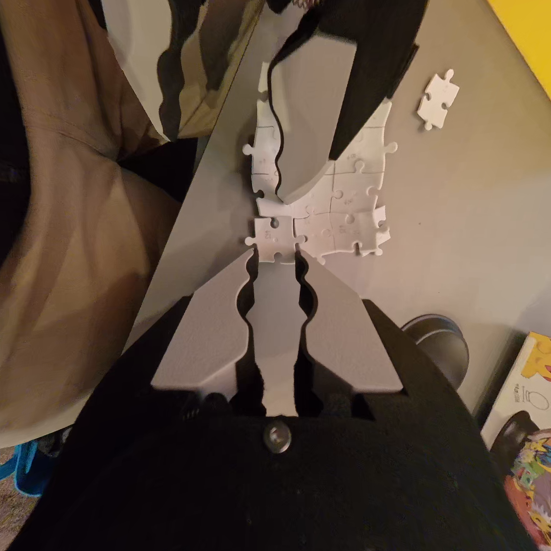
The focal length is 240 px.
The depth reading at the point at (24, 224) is 13.5 cm.
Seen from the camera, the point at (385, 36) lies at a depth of 6.1 cm.
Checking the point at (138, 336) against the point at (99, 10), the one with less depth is the point at (99, 10).
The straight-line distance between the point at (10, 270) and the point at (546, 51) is 39.0 cm.
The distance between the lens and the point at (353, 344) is 7.5 cm.
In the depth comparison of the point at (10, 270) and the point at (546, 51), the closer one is the point at (10, 270).
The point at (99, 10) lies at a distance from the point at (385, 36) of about 10.2 cm.
